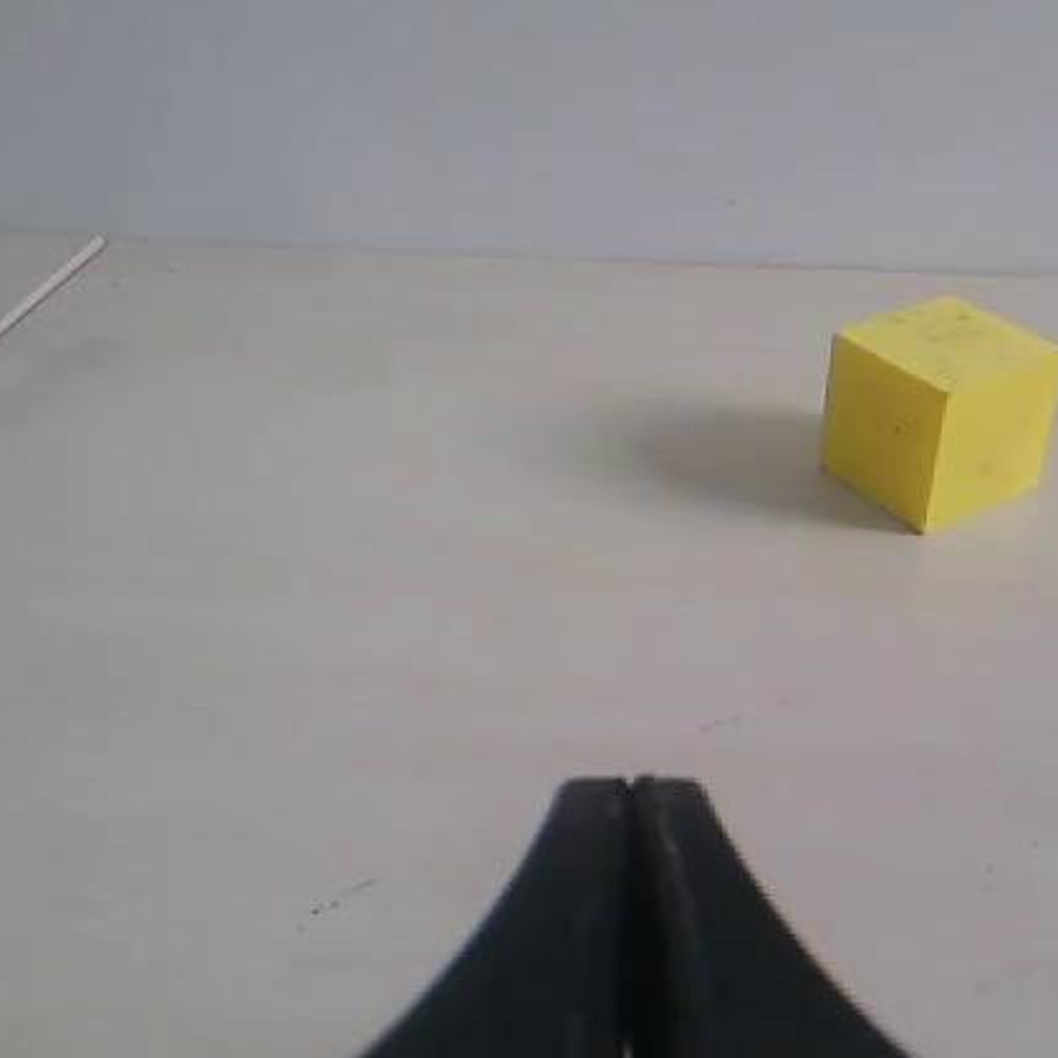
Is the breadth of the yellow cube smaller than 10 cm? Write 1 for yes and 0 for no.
1
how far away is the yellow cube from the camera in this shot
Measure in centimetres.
42.8
